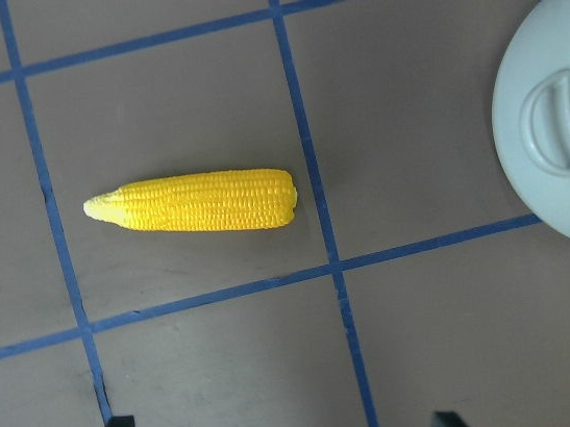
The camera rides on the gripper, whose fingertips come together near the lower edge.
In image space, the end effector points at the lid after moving up.
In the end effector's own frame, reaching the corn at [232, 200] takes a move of 2.0 cm left, 7.4 cm up and 24.4 cm forward.
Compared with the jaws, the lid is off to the right.
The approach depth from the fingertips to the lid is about 21.0 cm.
